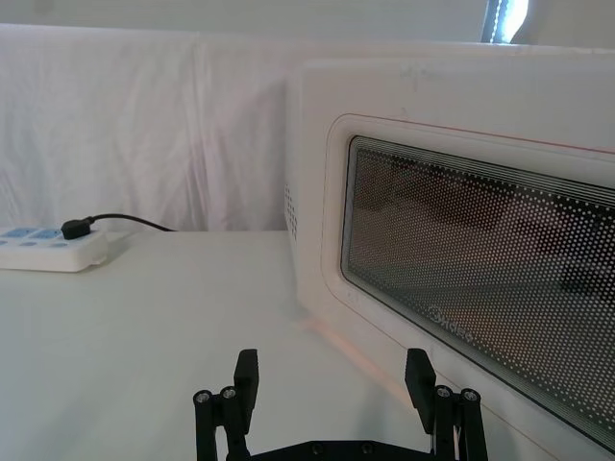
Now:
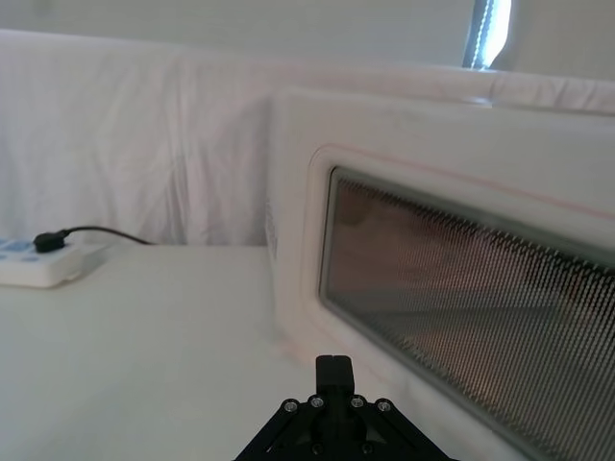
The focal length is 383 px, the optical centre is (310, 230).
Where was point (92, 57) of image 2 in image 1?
[110, 47]
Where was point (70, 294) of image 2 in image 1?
[97, 278]
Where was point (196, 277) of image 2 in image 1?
[218, 260]
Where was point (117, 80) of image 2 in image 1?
[135, 69]
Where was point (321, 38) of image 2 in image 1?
[335, 22]
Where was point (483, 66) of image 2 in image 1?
[503, 42]
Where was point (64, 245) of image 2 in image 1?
[90, 232]
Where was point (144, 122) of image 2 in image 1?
[162, 110]
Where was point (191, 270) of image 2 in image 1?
[213, 254]
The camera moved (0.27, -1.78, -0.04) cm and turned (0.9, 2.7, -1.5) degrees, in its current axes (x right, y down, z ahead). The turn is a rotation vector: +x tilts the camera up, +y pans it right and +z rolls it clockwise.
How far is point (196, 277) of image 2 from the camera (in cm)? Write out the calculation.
Match in image 1: (218, 260)
Lens distortion: small
Corrected for the turn = (218, 260) rotated by (-0.9, -2.7, 1.5) degrees = (198, 264)
Shift in y = 264 - 277 = -13 px
Pixels from centre = 264 - 230 = 34 px
Depth = (focal length * move down - pixels from centre * move ahead) / shift = (383 * (-1.78) - 34 * (-0.04)) / (-13) = (-681.74 - (-1.36)) / (-13) = -680.38 / (-13) = 52.3 cm
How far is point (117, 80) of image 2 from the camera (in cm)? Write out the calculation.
Match in image 1: (135, 69)
Lens distortion: small
Corrected for the turn = (135, 69) rotated by (-0.9, -2.7, 1.5) degrees = (118, 68)
Shift in y = 68 - 80 = -12 px
Pixels from centre = 68 - 230 = -162 px
Depth = (focal length * move down - pixels from centre * move ahead) / shift = (383 * (-1.78) - (-162) * (-0.04)) / (-12) = (-681.74 - 6.48) / (-12) = -688.22 / (-12) = 57.4 cm
